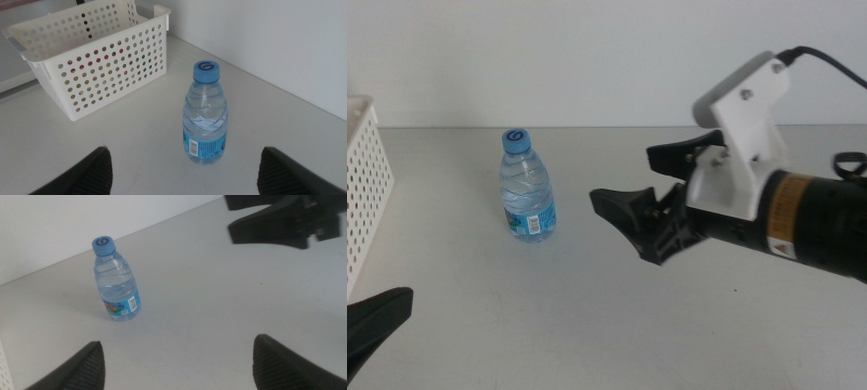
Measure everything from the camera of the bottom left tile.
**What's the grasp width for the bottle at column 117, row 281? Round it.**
6cm

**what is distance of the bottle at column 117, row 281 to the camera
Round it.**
40cm

